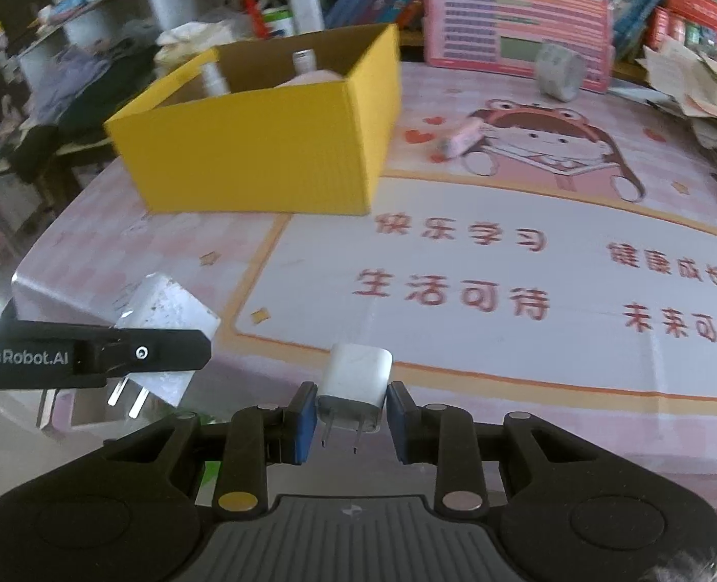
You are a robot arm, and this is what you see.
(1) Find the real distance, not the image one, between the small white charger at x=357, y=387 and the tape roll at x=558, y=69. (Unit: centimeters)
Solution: 50.8 centimeters
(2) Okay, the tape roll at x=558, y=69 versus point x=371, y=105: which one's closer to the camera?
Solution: Point x=371, y=105
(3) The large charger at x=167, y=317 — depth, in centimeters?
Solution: 16.2 centimeters
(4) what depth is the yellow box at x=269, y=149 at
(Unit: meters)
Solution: 0.278 meters
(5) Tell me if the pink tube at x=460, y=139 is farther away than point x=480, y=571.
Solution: Yes
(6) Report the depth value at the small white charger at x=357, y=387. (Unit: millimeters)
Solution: 133 millimeters
